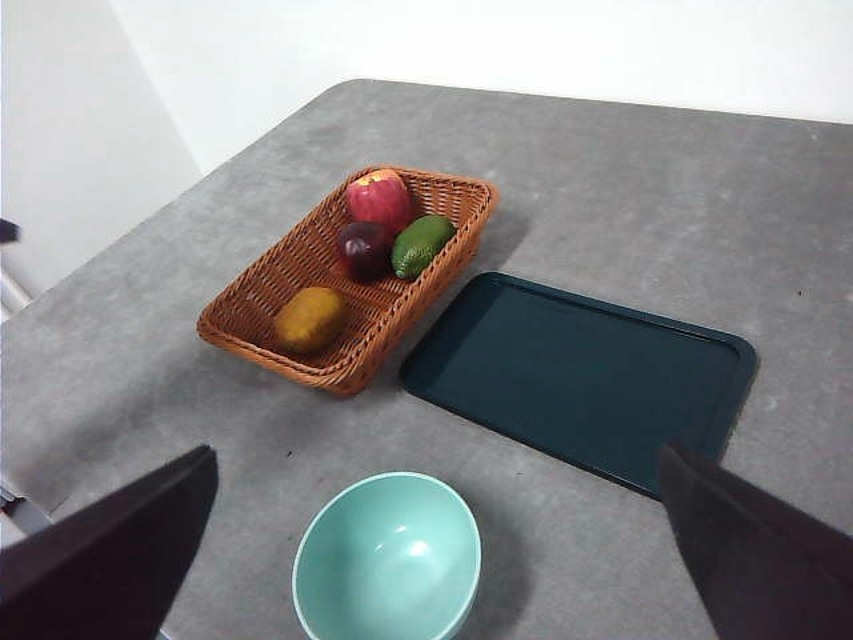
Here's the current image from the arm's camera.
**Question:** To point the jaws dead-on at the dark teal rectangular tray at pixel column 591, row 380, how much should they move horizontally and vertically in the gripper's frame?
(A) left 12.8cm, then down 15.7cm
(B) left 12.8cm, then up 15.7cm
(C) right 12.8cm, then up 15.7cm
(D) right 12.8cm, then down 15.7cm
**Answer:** (D)

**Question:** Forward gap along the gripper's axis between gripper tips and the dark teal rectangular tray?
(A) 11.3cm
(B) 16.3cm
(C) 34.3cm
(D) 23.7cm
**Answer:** (C)

